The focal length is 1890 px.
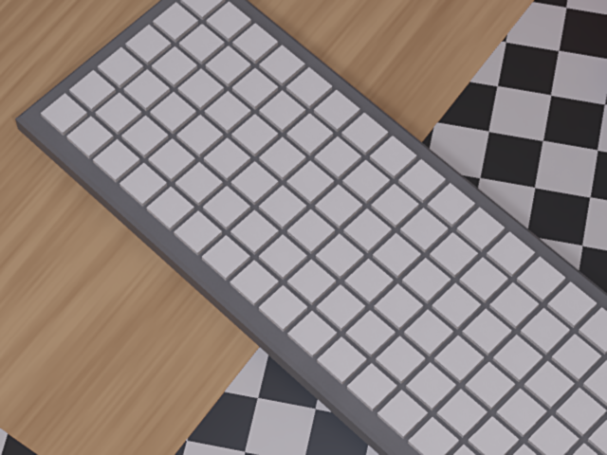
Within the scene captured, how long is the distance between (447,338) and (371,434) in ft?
0.193

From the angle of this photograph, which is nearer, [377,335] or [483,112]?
[377,335]

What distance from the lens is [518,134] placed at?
94.1 centimetres

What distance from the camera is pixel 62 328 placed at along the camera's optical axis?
2.929 feet

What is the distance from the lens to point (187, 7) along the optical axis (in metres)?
0.961

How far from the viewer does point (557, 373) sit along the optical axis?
861mm

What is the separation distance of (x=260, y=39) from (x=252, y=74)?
21mm

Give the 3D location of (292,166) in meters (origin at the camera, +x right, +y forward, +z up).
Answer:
(-0.005, 0.913, 0.030)

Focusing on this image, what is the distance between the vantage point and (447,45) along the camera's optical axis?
96.5cm

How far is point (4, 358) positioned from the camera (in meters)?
0.886

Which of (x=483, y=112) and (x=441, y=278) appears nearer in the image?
(x=441, y=278)

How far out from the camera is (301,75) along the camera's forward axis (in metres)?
0.938

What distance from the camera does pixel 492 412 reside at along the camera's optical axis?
85.5 cm

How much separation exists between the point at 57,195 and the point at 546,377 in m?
0.255

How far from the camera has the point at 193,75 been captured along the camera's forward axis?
3.091ft

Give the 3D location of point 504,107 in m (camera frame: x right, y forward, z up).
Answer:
(0.101, 0.948, 0.060)

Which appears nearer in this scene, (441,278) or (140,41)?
(441,278)

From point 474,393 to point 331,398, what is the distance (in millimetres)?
65

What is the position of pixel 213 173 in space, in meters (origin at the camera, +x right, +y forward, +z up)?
(-0.043, 0.915, 0.026)

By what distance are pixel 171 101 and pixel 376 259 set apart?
0.433 ft

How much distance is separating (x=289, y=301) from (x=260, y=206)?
53mm
